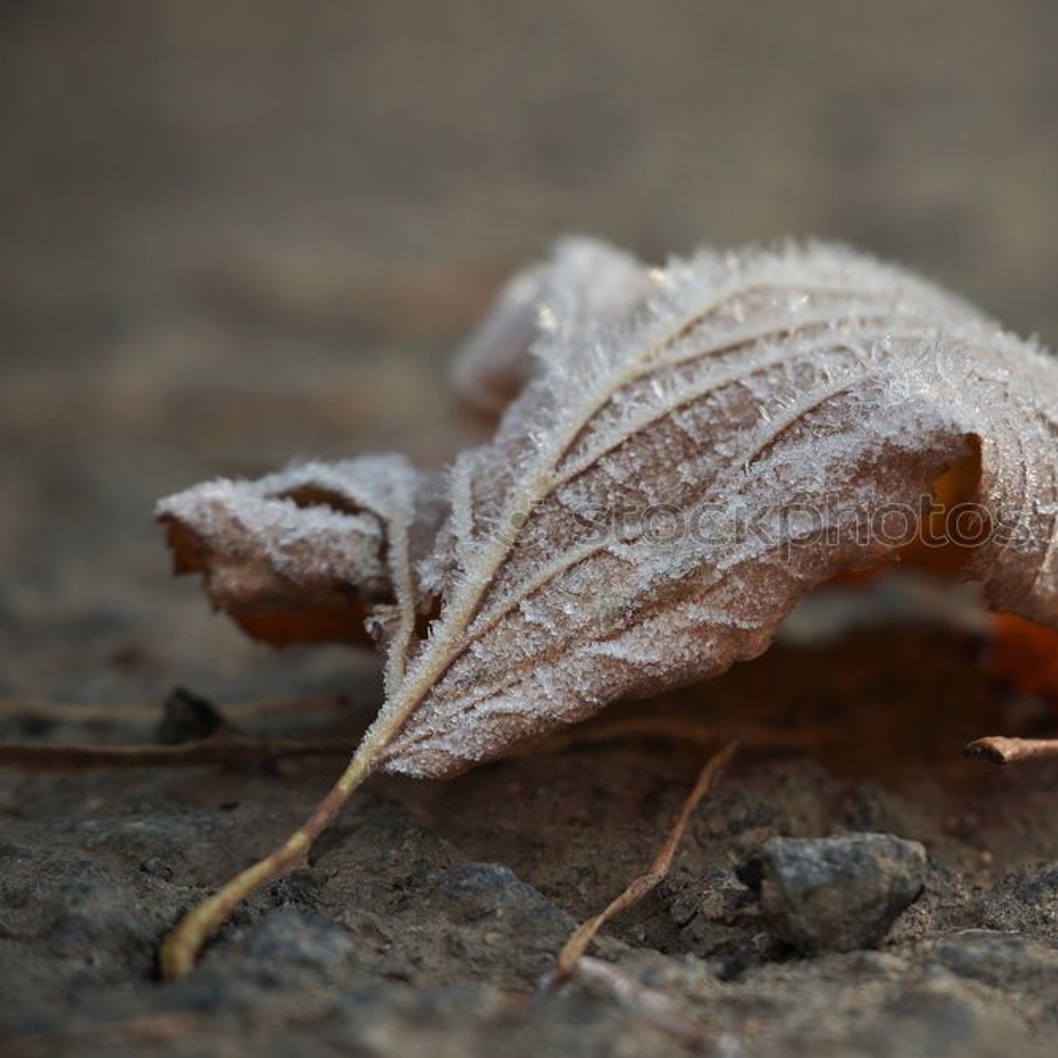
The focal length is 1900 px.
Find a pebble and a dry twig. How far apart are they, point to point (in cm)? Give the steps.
Pebble: at (835, 887), depth: about 9.6 cm
Dry twig: at (652, 873), depth: about 10.2 cm
Offset across the image: about 1.0 cm
Depth offset = 10.2 - 9.6 = 0.6 cm
Straight-line distance = sqrt(offset across the image^2 + depth offset^2) = sqrt(1.0^2 + 0.6^2) = 1.2 cm
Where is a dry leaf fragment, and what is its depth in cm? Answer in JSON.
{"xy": [773, 503], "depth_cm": 10.1}
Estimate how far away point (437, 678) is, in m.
0.101
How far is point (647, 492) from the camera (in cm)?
10.5
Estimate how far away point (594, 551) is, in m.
0.103
